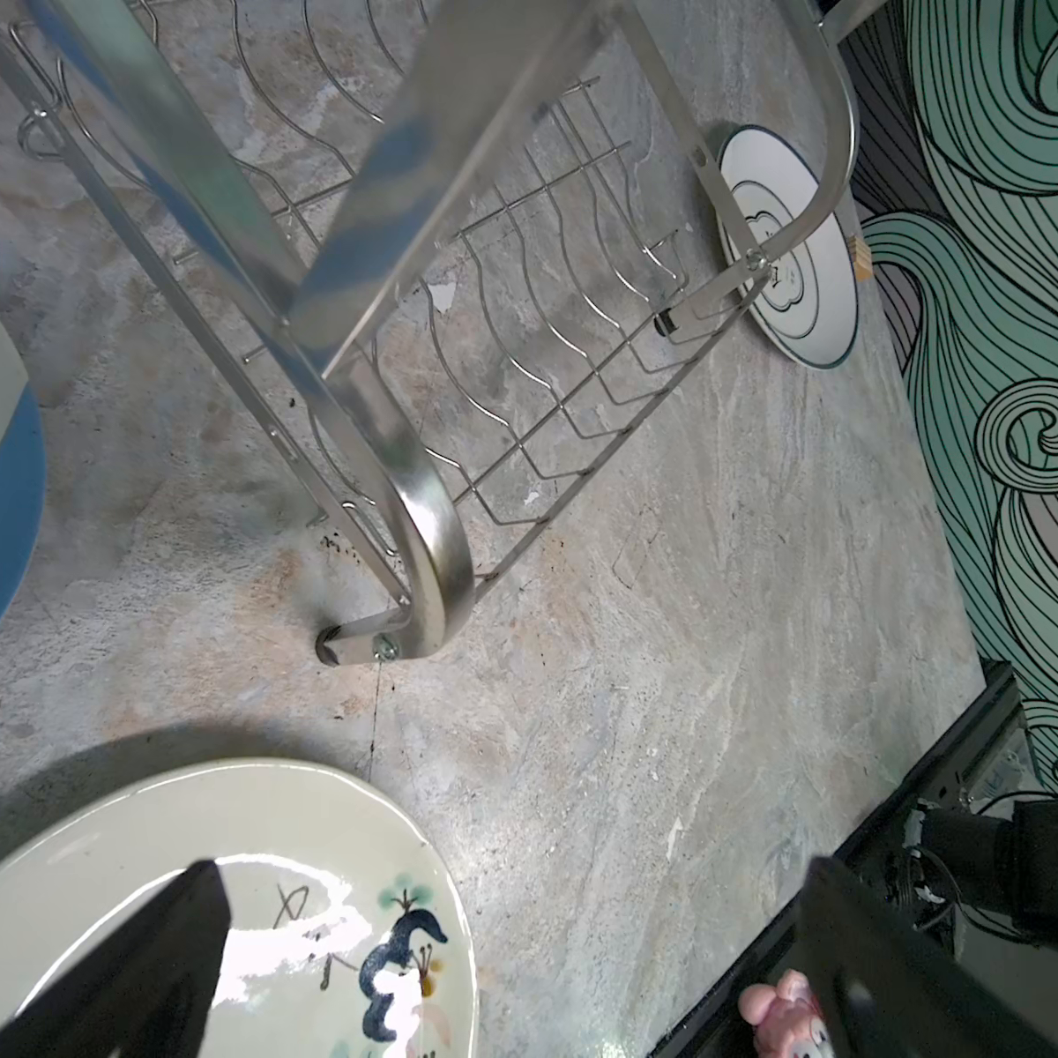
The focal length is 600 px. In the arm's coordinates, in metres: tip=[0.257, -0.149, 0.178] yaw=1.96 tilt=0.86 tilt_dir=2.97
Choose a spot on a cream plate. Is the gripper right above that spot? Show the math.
Cream plate: pixel (333, 868)
Spot straight below the gripper: (288, 780)
Offset right in the image ≈ 0.023 m
Offset up in the image ≈ -0.033 m
Image right, in the arm's axes = (cos(yaw), sin(yaw)) = (cos(1.96), sin(1.96)) = (-0.379, 0.925)
Image up, in the arm's axes = (-sin(yaw), cos(yaw)) = (-0.925, -0.379)
Move = offset right × image right + offset up × image up = 0.023 × (-0.379, 0.925) + (-0.033) × (-0.925, -0.379) = (0.022, 0.034) m
Goal = tip + move = (0.257, -0.149) + (0.022, 0.034) = (0.279, -0.115) m
Length of the move = √(0.022² + 0.034²) = 0.040 m
Lined up (within 0.02 m)? 0.040 ≥ 0.02, so no
